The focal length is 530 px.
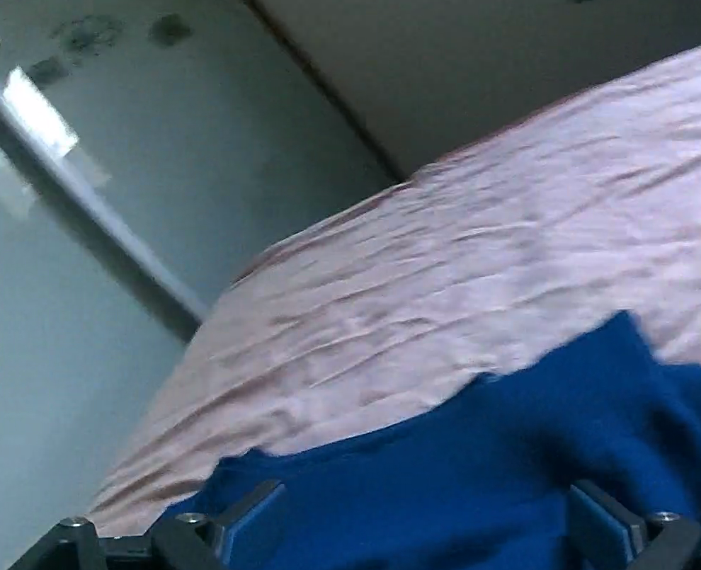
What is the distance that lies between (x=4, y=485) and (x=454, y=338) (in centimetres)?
83.0

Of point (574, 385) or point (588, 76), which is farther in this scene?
point (588, 76)

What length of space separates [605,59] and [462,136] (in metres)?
0.466

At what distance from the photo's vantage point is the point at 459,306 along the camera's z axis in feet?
1.045

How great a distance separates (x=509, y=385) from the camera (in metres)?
0.215

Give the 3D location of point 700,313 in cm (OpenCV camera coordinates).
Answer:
(14.2, 0.7, 18.2)

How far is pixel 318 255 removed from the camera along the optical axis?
611 millimetres

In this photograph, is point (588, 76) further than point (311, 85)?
No

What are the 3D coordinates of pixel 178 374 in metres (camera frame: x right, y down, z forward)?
(-0.226, 0.109, 0.656)

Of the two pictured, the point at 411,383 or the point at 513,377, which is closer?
the point at 513,377

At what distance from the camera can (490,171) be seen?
459mm

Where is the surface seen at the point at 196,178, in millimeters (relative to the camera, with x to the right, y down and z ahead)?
(-347, -244, 1139)

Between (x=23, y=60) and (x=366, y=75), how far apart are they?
923 mm

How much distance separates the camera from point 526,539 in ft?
0.508

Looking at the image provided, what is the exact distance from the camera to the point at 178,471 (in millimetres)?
420

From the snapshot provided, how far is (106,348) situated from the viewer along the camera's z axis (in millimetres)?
923

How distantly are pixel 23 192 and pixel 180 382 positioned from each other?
1.932ft

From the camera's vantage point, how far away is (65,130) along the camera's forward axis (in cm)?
93.9

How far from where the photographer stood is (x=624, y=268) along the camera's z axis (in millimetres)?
237

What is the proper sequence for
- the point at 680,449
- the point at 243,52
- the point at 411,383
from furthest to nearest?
the point at 243,52 → the point at 411,383 → the point at 680,449

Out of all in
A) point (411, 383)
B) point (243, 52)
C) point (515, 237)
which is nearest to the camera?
point (411, 383)

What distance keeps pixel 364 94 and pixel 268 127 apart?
32.8 centimetres

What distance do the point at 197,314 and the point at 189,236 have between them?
178mm
